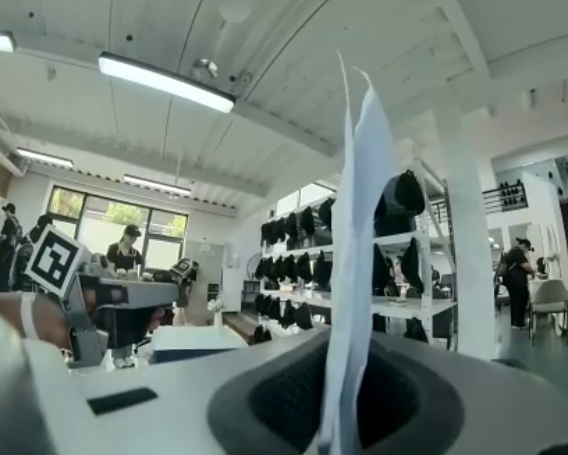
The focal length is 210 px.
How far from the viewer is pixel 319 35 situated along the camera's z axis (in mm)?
1223

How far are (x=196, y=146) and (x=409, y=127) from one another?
9.217ft

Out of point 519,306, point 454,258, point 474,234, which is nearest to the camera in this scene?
point 474,234

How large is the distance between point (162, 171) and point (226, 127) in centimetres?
153.4

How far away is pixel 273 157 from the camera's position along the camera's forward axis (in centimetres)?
311.0

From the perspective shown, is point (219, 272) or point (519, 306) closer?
point (519, 306)

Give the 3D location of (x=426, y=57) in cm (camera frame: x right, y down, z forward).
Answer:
(103.5, -138.4, 112.3)

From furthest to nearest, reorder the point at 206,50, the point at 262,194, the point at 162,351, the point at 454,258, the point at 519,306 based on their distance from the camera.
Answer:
the point at 262,194 → the point at 519,306 → the point at 206,50 → the point at 162,351 → the point at 454,258

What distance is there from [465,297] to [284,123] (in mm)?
2345

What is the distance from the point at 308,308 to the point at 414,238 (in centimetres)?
103.8

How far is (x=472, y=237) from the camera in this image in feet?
3.213

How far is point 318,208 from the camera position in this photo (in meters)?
1.775

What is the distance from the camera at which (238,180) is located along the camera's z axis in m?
3.981

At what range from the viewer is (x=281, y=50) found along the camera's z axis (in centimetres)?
140.9

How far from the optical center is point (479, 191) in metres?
0.969

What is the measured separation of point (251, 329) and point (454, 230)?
142.45 inches

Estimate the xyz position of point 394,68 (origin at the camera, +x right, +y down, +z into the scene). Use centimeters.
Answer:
(83.9, -134.8, 132.4)

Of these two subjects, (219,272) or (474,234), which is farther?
(219,272)

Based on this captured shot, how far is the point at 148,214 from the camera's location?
4948mm

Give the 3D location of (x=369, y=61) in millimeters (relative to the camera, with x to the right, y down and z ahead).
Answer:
(615, -1367, 1340)

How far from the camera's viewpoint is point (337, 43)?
1.257m

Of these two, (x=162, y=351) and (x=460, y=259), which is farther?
(x=162, y=351)

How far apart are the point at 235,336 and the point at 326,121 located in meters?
2.316
